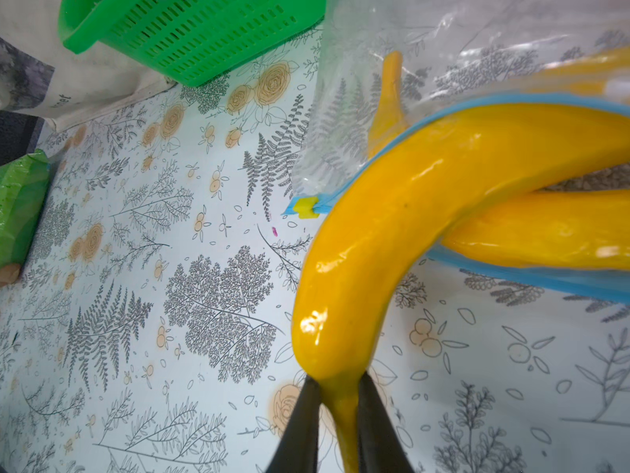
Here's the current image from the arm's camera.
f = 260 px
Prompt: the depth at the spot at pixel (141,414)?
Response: 22.7 cm

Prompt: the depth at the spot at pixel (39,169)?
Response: 44.0 cm

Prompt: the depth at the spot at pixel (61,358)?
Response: 31.5 cm

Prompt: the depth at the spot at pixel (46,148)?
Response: 52.2 cm

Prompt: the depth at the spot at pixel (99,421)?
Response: 25.4 cm

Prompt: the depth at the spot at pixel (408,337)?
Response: 13.5 cm

